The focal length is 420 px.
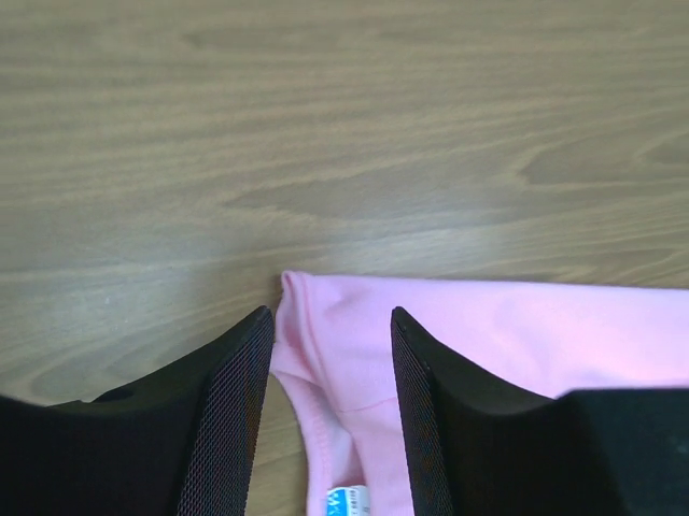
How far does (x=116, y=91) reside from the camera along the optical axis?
21.7 cm

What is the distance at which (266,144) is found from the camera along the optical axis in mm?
235

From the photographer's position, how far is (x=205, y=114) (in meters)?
0.228

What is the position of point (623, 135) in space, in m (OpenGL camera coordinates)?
(0.200, 0.092, -0.301)

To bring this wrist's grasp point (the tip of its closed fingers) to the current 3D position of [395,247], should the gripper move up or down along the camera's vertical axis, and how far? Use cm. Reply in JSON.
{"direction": "up", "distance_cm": 2.8}

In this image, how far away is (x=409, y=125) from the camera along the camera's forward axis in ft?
0.847

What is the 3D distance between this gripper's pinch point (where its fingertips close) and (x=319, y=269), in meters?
0.092

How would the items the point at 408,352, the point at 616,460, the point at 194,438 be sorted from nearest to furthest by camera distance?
the point at 616,460
the point at 194,438
the point at 408,352

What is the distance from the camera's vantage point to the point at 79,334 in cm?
20.7

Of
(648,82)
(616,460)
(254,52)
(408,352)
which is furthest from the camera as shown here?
(648,82)

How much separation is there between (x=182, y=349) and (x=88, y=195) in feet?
0.301

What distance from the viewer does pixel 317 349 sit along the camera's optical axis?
0.755ft

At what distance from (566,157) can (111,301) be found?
295 mm

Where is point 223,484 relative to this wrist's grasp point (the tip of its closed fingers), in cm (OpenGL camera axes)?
(-2.0, -2.9, 5.9)

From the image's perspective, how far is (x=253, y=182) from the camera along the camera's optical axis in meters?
0.233

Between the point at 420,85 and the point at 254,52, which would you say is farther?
the point at 420,85

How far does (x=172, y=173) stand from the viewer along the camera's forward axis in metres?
0.222

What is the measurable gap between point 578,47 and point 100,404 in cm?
35.2

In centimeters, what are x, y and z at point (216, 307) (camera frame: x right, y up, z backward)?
(-6.9, -2.4, -22.4)

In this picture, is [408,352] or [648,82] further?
[648,82]

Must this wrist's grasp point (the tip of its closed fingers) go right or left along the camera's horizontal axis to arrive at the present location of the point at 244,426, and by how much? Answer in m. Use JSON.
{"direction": "left", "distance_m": 0.020}

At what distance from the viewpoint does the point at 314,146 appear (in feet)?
0.796

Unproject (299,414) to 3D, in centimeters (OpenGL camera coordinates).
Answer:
(-2.6, -8.4, -23.2)

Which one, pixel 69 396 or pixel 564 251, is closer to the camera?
pixel 69 396

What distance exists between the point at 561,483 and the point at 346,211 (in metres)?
0.215

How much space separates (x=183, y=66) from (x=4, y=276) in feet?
0.456
